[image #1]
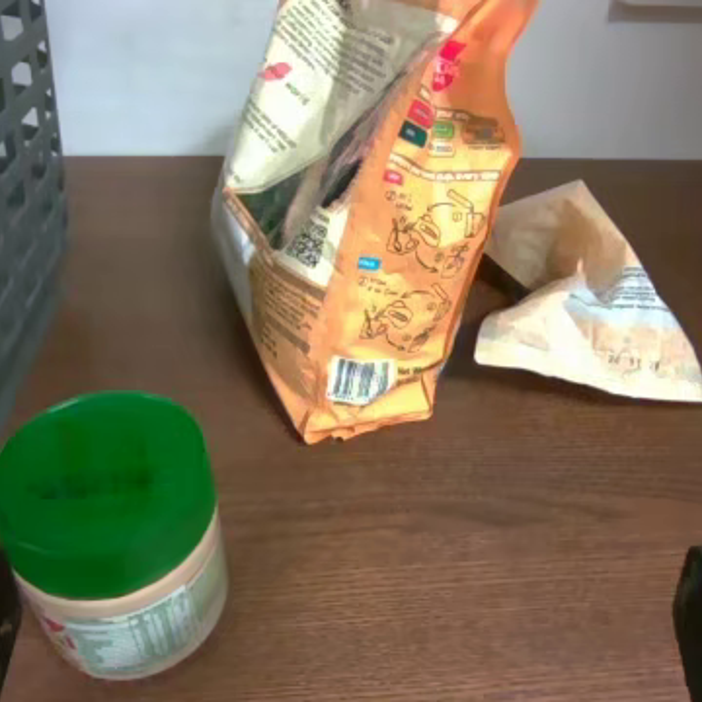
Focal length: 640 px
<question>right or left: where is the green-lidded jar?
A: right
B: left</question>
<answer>B</answer>
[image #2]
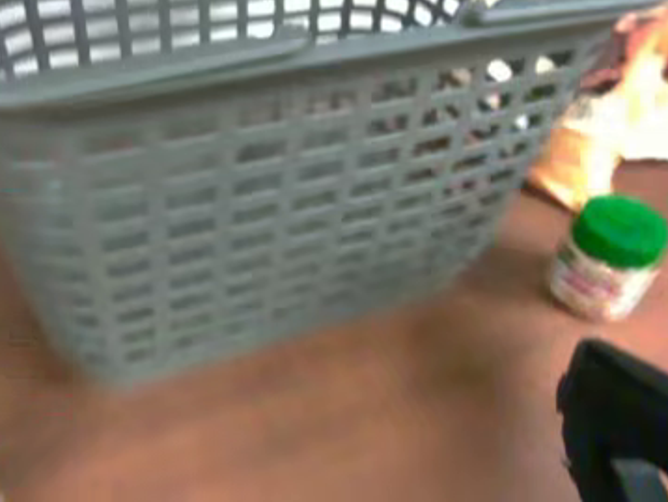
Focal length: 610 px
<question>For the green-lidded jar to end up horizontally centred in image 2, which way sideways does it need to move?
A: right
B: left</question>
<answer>B</answer>
